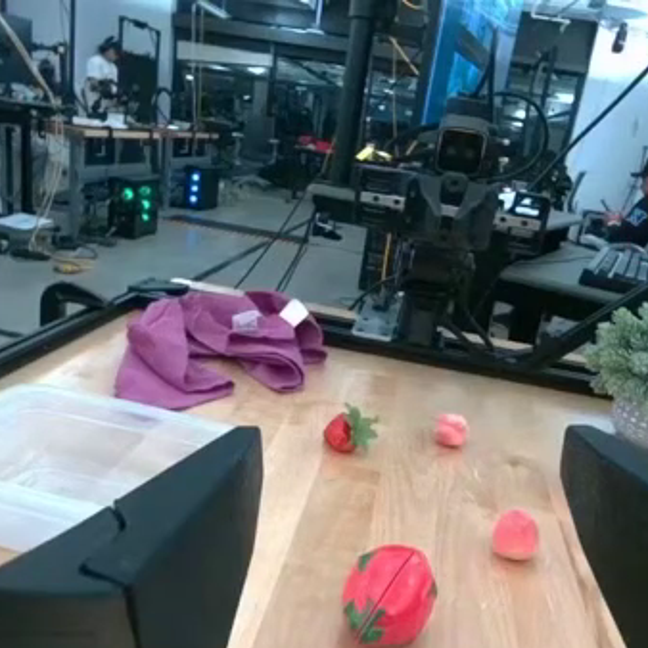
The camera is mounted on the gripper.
[request] Does reaching the small red strawberry near <347, 430> mean moving the hand left or right?
[reply] Left.
[request] What's the depth to the small red strawberry near <347, 430>, in mm?
[reply] 519 mm.
